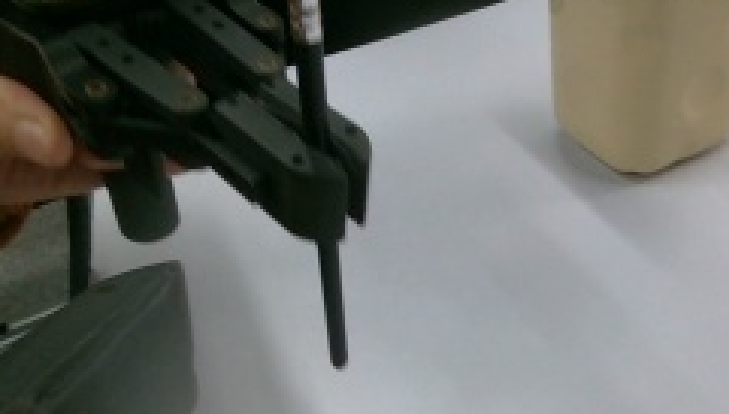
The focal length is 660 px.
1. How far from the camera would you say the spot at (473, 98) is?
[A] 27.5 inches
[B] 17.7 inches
[B] 17.7 inches
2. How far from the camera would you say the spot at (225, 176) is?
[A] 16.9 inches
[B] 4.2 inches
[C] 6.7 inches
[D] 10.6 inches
[C] 6.7 inches
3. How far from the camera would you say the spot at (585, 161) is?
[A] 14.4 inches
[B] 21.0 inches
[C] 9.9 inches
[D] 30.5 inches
[A] 14.4 inches
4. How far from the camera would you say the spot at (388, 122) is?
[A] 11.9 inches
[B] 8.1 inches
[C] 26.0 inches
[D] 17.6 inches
[D] 17.6 inches
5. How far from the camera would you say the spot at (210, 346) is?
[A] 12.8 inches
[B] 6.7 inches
[A] 12.8 inches
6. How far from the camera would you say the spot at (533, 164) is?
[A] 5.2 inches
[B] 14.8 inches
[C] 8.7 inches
[B] 14.8 inches
